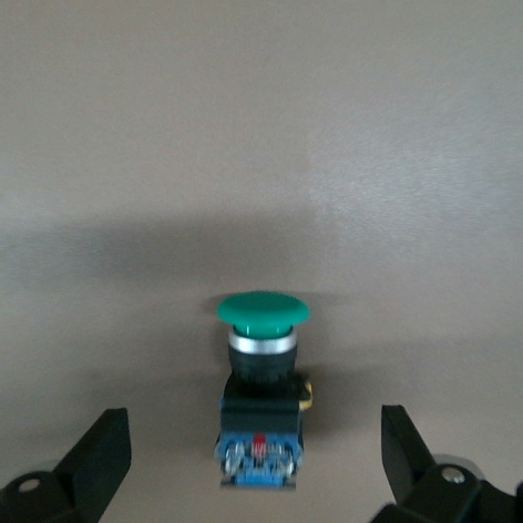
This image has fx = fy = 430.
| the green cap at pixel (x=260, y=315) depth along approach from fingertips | 2.2cm |
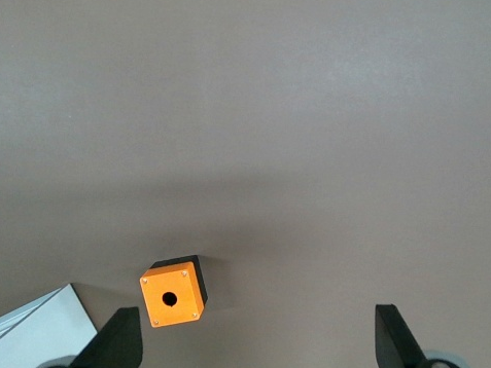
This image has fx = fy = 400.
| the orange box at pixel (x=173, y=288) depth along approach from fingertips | 38.6cm |
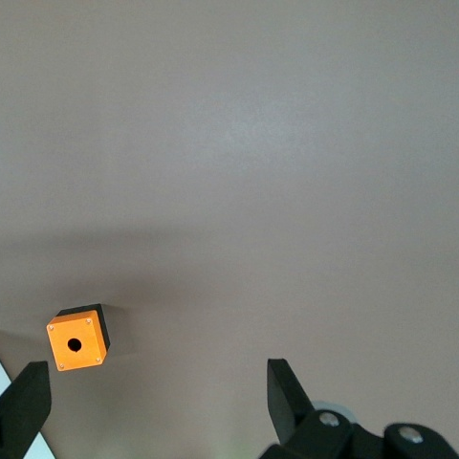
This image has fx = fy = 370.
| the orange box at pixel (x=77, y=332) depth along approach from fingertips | 38.4cm |
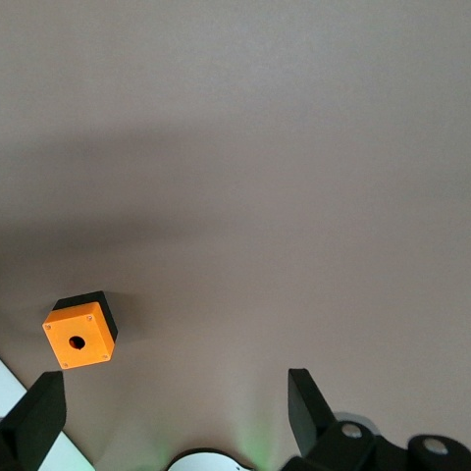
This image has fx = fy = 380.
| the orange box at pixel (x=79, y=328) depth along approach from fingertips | 33.2cm |
